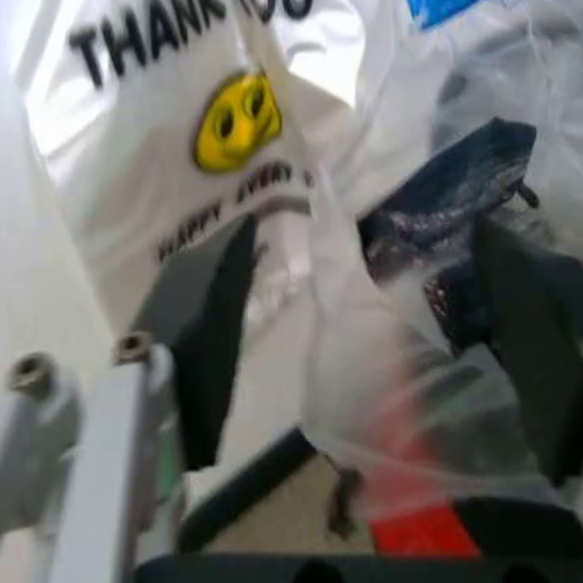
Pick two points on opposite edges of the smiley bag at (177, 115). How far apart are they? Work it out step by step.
True span ≈ 23.9 cm
Opposite edges: (26, 111), (345, 121)
Span in pixels = sqrt((345 - 26)^2 + (121 - 111)^2) = 319 px
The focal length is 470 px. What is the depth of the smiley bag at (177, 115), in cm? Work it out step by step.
Depth = focal length * true span / span in pixels = 470 * 23.9 / 319 = 35.2 cm
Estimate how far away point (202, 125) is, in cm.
40.4
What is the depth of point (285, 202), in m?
0.49
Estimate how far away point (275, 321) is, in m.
0.53
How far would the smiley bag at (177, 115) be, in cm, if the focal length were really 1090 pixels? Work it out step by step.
Depth = focal length * true span / span in pixels = 1090 * 23.9 / 319 = 81.7 cm
